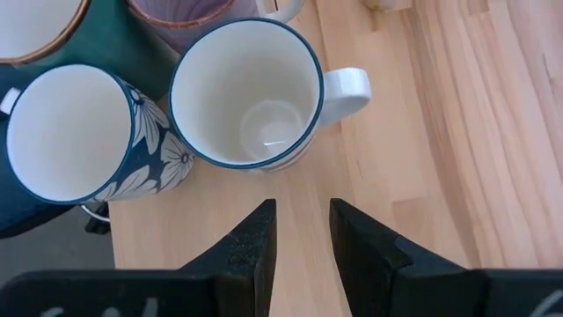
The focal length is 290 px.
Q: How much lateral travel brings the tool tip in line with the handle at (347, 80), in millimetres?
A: Looks like 26 millimetres right.
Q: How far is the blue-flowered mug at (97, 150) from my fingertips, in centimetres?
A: Close to 12.8 centimetres.
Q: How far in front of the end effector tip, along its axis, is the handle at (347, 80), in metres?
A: Looks like 0.067 metres.
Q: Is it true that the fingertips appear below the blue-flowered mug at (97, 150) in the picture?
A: Yes.
